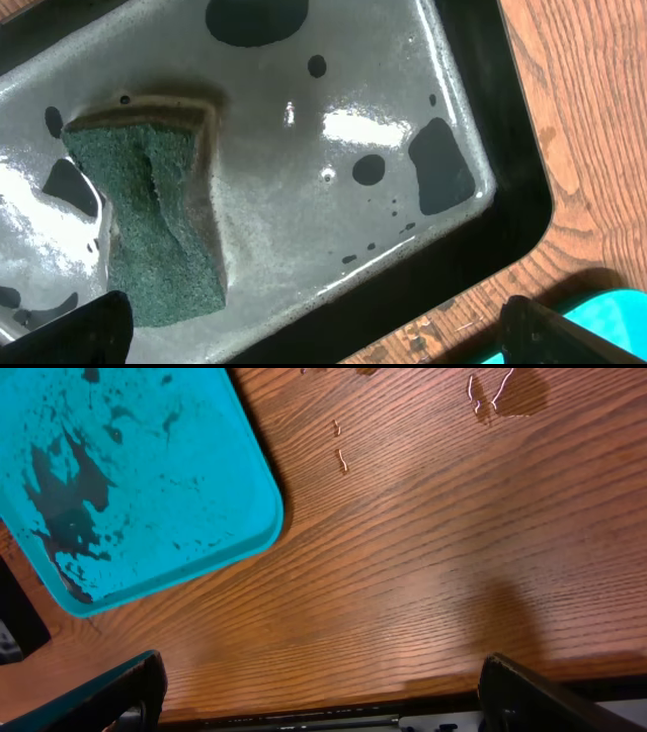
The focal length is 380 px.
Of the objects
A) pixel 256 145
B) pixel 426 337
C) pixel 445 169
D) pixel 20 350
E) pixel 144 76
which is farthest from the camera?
pixel 426 337

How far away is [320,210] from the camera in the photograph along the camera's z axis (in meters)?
0.192

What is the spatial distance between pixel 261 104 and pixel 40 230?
113 mm

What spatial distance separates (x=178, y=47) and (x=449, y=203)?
0.153 meters

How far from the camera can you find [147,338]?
0.651 ft

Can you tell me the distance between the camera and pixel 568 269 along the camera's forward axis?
0.841 feet

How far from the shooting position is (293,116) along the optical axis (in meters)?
0.171

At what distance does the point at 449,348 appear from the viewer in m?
0.260

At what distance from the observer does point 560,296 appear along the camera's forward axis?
10.44 inches

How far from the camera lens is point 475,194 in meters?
0.208

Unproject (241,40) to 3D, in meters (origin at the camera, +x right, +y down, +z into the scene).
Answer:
(-0.034, -0.058, 0.154)

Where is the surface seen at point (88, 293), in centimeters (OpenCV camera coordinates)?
(-11.4, 5.4, 18.2)

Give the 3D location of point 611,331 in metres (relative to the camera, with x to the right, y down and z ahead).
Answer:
(0.216, 0.112, 0.288)

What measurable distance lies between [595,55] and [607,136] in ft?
0.167

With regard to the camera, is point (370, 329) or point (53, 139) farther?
point (370, 329)

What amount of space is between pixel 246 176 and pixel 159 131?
5.0 centimetres

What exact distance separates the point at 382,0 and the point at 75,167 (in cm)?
14.9

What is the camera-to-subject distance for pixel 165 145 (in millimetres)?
137

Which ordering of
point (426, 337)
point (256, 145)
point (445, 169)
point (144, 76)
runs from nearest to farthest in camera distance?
1. point (144, 76)
2. point (256, 145)
3. point (445, 169)
4. point (426, 337)

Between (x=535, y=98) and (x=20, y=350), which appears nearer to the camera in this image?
(x=20, y=350)

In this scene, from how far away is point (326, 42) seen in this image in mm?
162

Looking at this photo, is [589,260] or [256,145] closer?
[256,145]

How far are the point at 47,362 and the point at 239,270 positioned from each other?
0.130 meters
